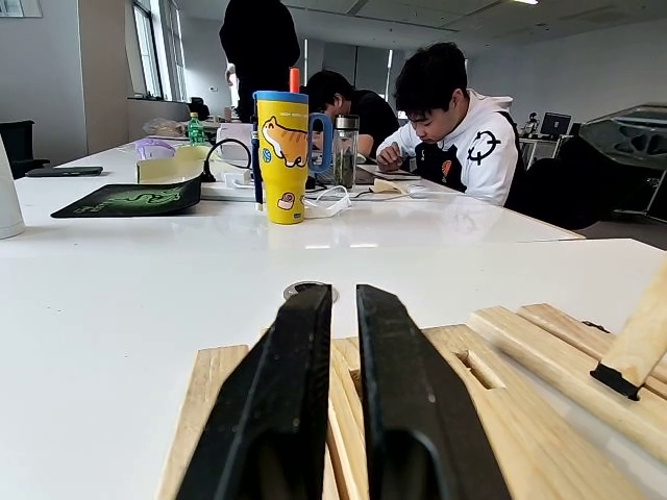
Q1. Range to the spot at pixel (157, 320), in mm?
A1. Around 283 mm

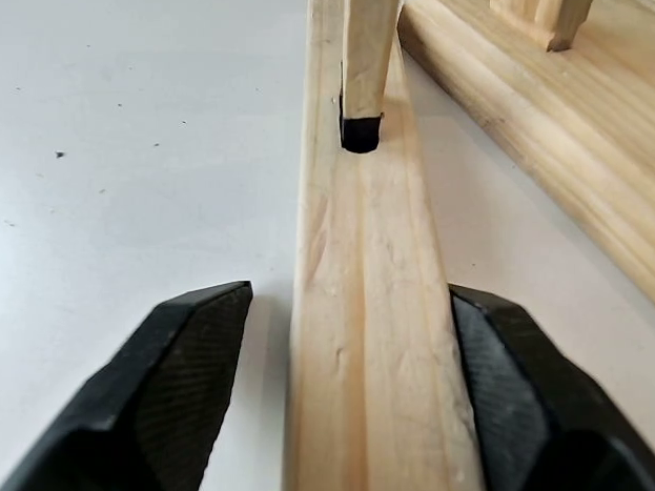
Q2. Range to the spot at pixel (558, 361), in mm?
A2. Around 55 mm

